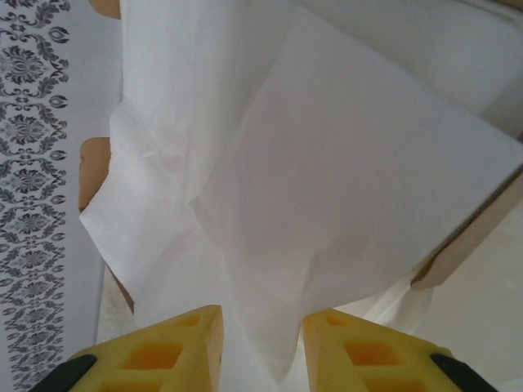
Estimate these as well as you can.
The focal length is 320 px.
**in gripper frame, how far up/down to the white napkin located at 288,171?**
Shift 0.034 m up.

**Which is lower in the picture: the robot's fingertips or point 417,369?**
In the picture, point 417,369 appears lower than the robot's fingertips.

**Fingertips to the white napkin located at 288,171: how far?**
The white napkin located at 288,171 is 0.047 m away.

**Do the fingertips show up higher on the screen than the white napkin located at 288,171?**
No.

